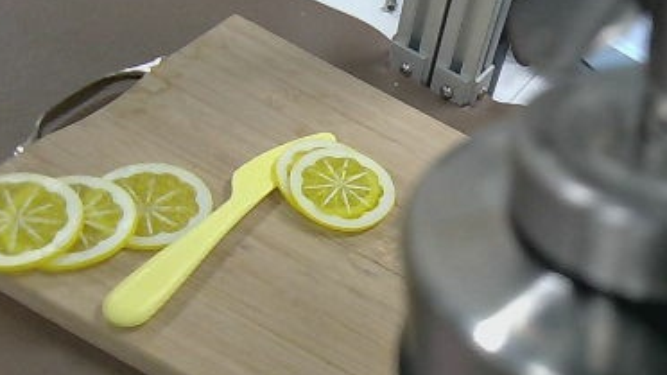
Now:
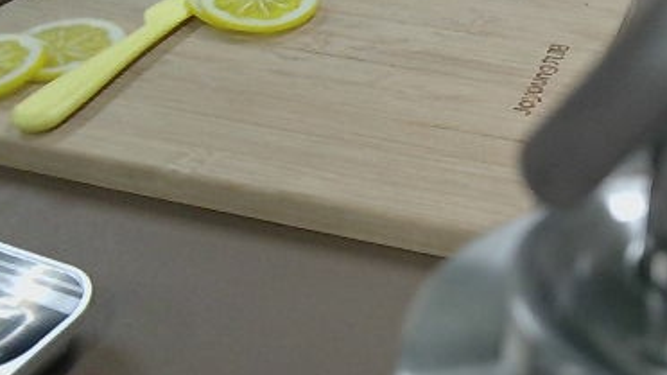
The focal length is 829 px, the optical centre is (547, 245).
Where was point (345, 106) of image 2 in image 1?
hidden
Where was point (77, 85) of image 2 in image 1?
[168, 275]
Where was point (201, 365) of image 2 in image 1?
out of view
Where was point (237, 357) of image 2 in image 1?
out of view
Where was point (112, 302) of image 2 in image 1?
out of view
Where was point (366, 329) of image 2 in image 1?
out of view
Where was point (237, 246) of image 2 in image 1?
out of view
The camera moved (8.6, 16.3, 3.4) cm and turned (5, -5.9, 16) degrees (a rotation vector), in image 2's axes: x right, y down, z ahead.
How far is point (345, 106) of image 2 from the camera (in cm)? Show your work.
In image 1: hidden, so can't triangulate
Depth by eye ≈ 37.5 cm
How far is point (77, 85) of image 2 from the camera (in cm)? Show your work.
In image 1: (168, 275)
Lens distortion: small
With the camera's turn undone = (168, 275) rotated by (-5, 5.9, -16) degrees = (294, 434)
Disparity in y = 434 − 85 = 349 px
Pixels from centre = 434 − 245 = 189 px
Depth = (focal length × move down − pixels from centre × move ahead) ÷ disparity = (829 × 16.3 − 189 × 3.4) ÷ 349 = (13512.7 − 642.6) ÷ 349 = 12870.1 ÷ 349 = 36.9 cm
